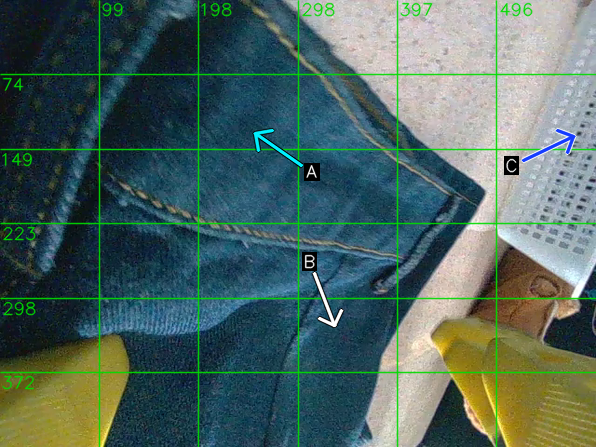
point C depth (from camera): 38.6 cm
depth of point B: 17.0 cm
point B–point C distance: 38.0 cm
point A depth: 10.4 cm
